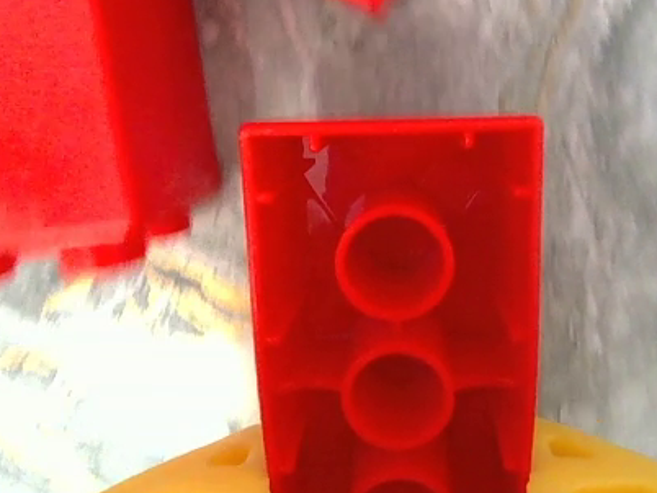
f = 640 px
Query: Checking: how far is pixel (x=291, y=301) from my camera right now?
Result: Roughly 7.4 centimetres.
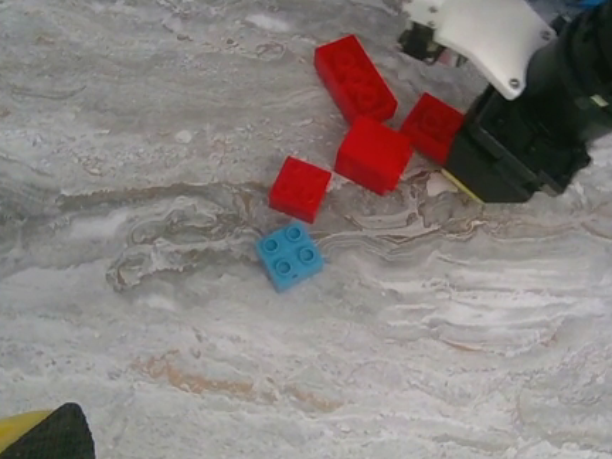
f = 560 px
Query: Checking: how far is pixel (x=349, y=403) from my camera right now?
Result: Roughly 33.1 centimetres.
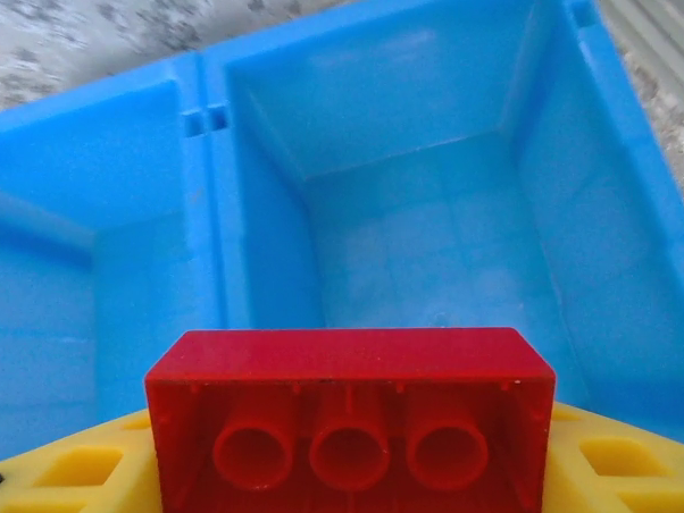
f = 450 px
Query: Checking: how far is pixel (x=380, y=30) from my camera right now?
Result: Roughly 18.2 centimetres.
